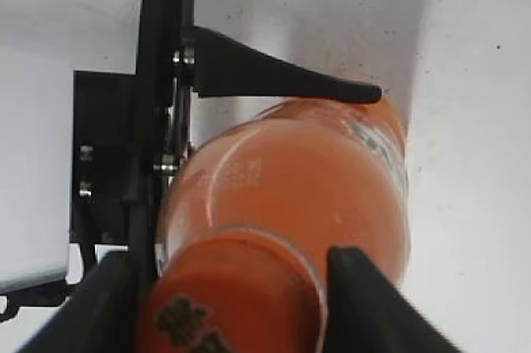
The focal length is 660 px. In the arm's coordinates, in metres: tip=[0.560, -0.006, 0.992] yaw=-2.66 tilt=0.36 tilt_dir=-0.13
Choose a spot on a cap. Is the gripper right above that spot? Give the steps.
Cap: at (227, 340)
Going straight down, the gripper lands at: (235, 298)
Gap right in the picture ≈ 0.005 m
Gap up in the picture ≈ 0.002 m
Picture right, in the arm's axes = (cos(yaw), sin(yaw)) = (cos(-2.66), sin(-2.66)) = (-0.886, -0.463)
Picture up, in the arm's axes = (-sin(yaw), cos(yaw)) = (0.463, -0.886)
Move = gap right × picture right + gap up × picture up = 0.005 × (-0.886, -0.463) + 0.002 × (0.463, -0.886) = (-0.004, -0.004) m
Target = tip + move = (0.560, -0.006) + (-0.004, -0.004) = (0.556, -0.010) m
Distance to move = √((-0.004)² + (-0.004)²) = 0.006 m
Lined up (within 0.02 m)? 0.006 < 0.02, so yes
